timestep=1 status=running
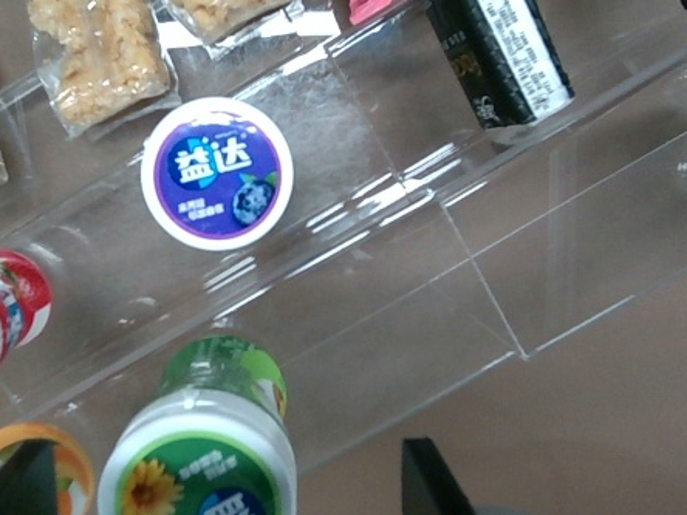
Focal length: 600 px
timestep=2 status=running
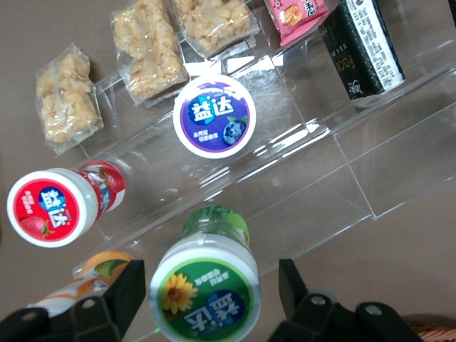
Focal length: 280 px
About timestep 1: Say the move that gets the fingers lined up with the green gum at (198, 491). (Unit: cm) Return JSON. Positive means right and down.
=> {"right_cm": -1.0, "down_cm": 1.5}
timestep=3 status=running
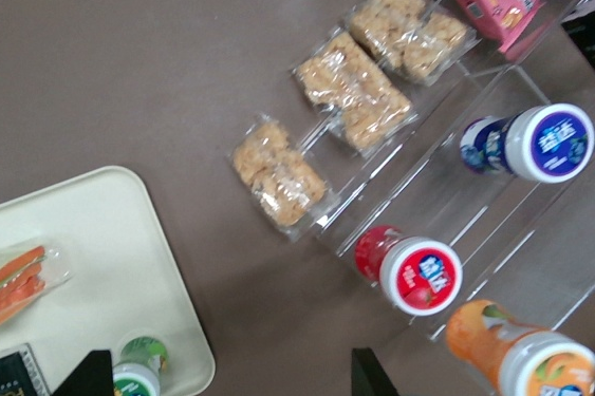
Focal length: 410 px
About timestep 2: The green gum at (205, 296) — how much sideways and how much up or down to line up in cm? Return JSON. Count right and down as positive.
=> {"right_cm": -0.2, "down_cm": 0.2}
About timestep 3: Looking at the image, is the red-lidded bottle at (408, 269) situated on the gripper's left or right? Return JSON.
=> {"answer": "right"}
